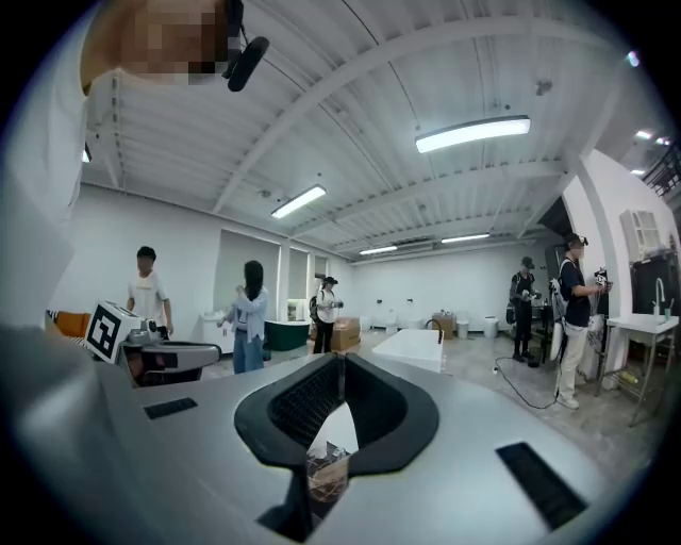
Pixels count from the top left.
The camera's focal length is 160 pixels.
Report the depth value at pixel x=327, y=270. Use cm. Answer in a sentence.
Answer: From the lens, pixel x=327, y=270 is about 486.2 cm away.
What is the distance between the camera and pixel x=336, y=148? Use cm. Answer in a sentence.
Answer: Pixel x=336, y=148 lies at roughly 163.2 cm from the camera.
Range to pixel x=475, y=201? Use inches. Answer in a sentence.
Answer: Pixel x=475, y=201 has a depth from the camera of 93.6 in.
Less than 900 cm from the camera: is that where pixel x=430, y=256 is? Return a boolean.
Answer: True
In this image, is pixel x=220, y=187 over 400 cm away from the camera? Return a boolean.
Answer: False
